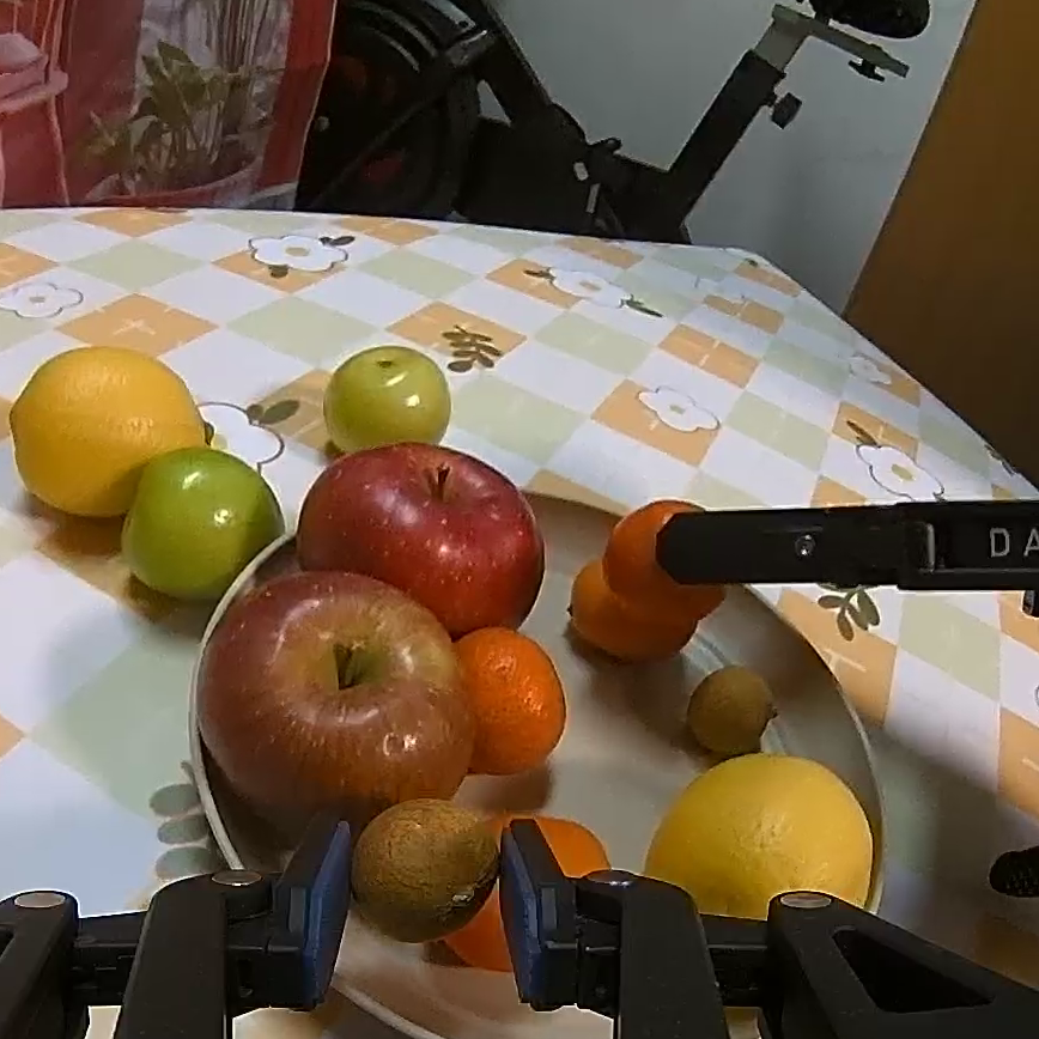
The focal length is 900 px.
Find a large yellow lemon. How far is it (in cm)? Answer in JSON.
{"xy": [93, 414], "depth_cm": 26.0}
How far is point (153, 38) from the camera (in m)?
0.933
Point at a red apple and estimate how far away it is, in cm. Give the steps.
Location: (433, 523)
Edge pixels: (316, 480), (540, 581)
Size in the image = sqrt((540 - 316)^2 + (581 - 480)^2) = 246 px
Actual size: about 6.7 cm
Distance from the camera = focal length * actual size / size in the image = 900 * 6.7 / 246 = 24.5 cm
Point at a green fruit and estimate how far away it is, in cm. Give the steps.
Location: (200, 517)
Edge pixels: (135, 577), (249, 465)
Size in the image = sqrt((249 - 135)^2 + (577 - 465)^2) = 160 px
Actual size: about 4.7 cm
Distance from the camera = focal length * actual size / size in the image = 900 * 4.7 / 160 = 26.4 cm
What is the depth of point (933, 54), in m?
1.038
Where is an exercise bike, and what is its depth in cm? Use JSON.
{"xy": [407, 139], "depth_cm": 132.6}
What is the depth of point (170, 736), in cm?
24.0
